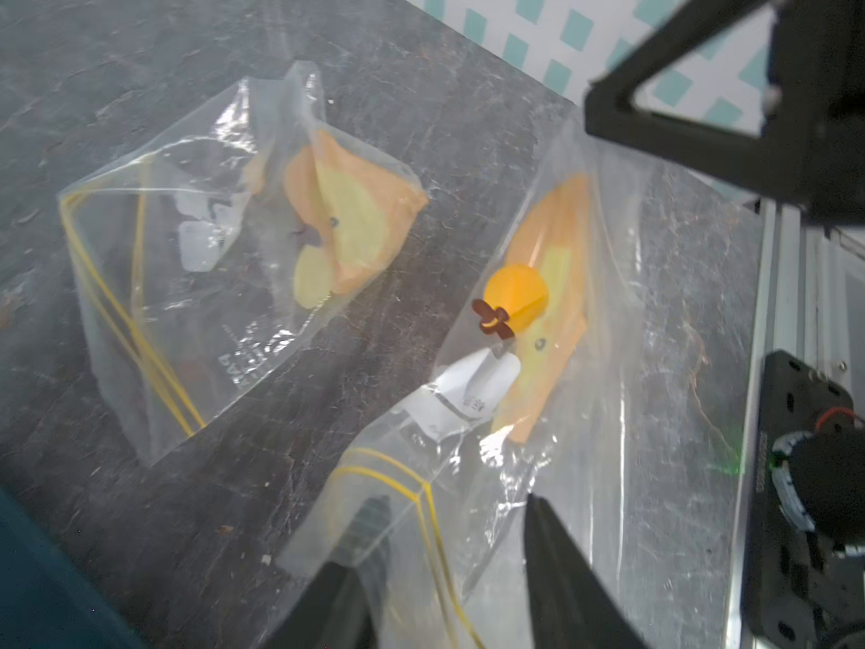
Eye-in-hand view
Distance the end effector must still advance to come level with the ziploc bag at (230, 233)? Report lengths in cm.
Close to 18.1 cm.
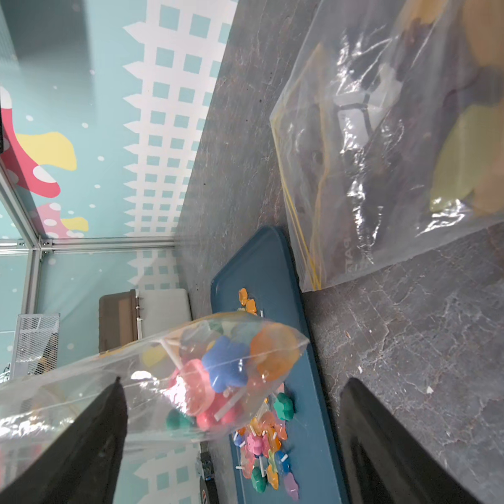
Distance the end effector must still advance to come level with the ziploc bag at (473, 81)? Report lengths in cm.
Close to 10.3 cm.
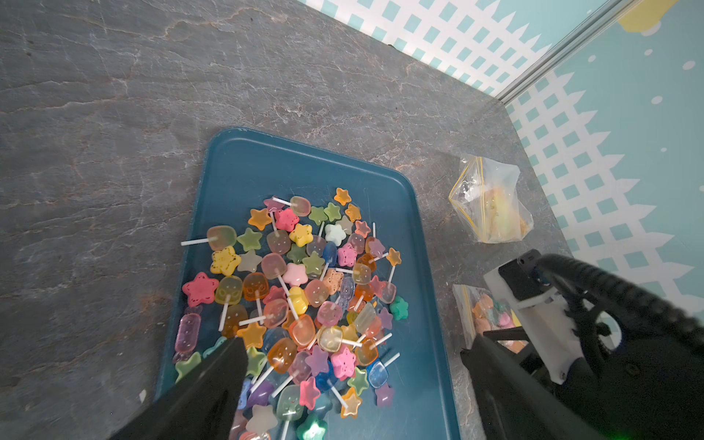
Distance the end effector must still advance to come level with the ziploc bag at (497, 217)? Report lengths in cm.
Close to 33.4 cm.
